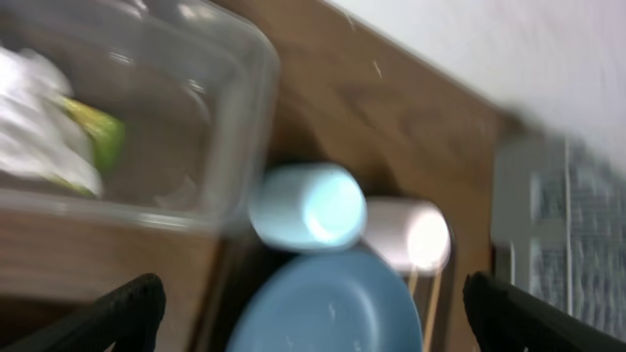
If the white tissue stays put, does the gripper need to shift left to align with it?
yep
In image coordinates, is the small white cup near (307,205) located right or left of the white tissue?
right
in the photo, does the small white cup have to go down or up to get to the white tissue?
up
